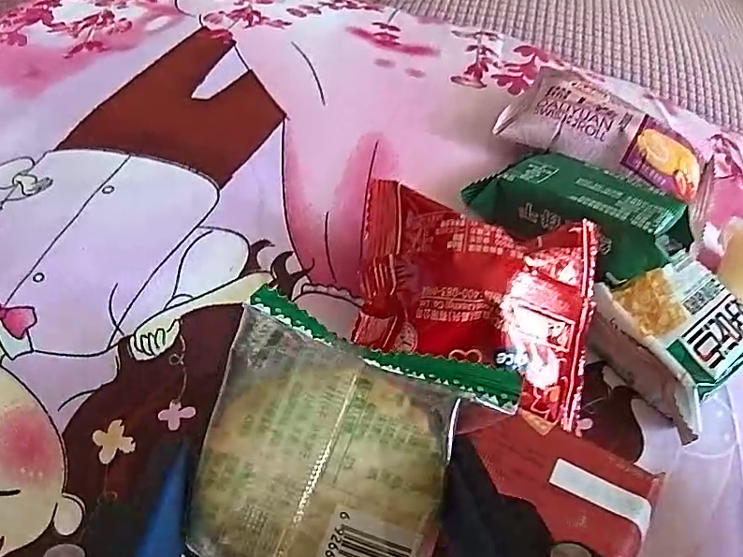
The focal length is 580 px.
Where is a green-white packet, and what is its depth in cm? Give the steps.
Pixel: (314, 505)
Opposite edges: (202, 451), (436, 531)
Size in pixels = √((436 - 202)² + (531 - 451)²) = 247 px
Actual size ≈ 4.7 cm
Distance from the camera = focal length · actual size / size in pixels = 580 · 4.7 / 247 = 11.0 cm
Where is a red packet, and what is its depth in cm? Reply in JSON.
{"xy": [450, 285], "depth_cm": 15.1}
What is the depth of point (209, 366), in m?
0.179
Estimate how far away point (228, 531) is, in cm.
10.2
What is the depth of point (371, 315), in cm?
16.6
